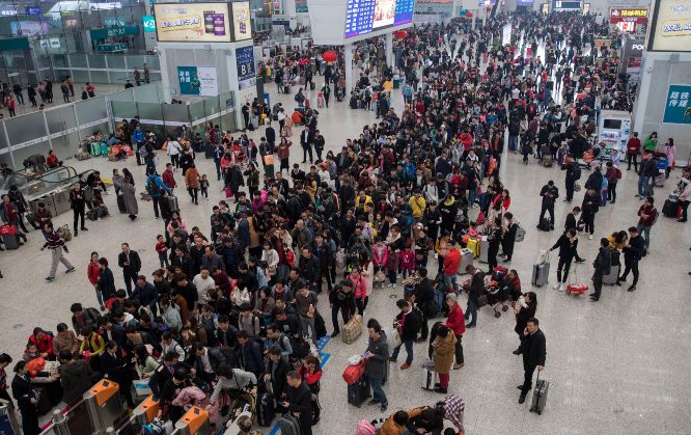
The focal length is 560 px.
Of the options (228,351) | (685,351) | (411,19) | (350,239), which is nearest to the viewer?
(228,351)

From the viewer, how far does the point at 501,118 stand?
2137cm

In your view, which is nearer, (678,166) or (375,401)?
(375,401)

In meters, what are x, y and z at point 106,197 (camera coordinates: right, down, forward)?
(-7.31, -0.60, 16.95)

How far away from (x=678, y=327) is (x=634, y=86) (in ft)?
62.4

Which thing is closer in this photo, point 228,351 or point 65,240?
point 228,351

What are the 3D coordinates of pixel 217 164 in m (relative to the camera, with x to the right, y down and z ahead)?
(-4.23, -1.74, 18.32)

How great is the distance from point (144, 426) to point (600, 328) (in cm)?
775

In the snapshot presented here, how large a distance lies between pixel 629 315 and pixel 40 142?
19.2 metres

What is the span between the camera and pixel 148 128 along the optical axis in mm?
22387

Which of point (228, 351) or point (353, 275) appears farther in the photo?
point (353, 275)

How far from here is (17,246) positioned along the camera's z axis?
45.9 feet

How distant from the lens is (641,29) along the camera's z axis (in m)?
39.7

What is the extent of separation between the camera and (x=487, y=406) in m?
8.13

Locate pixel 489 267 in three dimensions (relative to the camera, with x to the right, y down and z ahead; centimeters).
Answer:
(316, 109, 1220)

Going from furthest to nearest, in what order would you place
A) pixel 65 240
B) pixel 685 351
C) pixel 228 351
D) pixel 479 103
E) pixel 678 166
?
pixel 479 103
pixel 678 166
pixel 65 240
pixel 685 351
pixel 228 351

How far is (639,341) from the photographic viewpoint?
959cm

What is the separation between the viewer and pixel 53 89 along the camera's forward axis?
108ft

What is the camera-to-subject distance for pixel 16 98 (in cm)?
3097

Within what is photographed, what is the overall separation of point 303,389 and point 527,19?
65503 millimetres

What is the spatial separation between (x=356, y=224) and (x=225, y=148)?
7803mm

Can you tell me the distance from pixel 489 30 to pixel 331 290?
46.1 m

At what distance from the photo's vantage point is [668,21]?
58.7 ft
